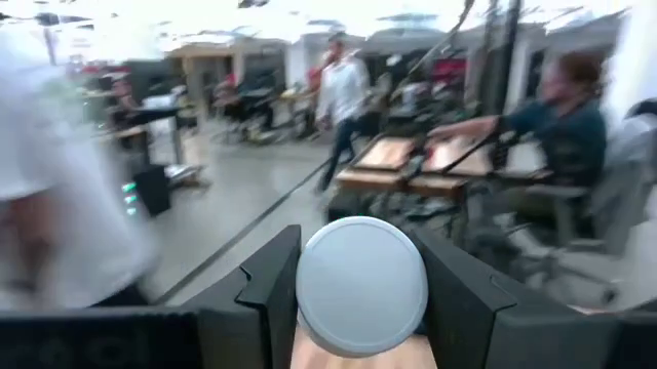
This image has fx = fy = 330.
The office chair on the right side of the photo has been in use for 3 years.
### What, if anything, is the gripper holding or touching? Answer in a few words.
a round, pale blue-white object

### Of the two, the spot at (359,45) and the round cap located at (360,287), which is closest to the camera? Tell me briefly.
The round cap located at (360,287), it seems.

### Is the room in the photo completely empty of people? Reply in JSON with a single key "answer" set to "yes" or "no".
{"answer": "no"}

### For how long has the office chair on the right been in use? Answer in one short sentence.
It has been in use for 3 years.

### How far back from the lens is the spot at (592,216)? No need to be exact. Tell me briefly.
6 ft, roughly.

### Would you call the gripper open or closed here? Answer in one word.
Closed

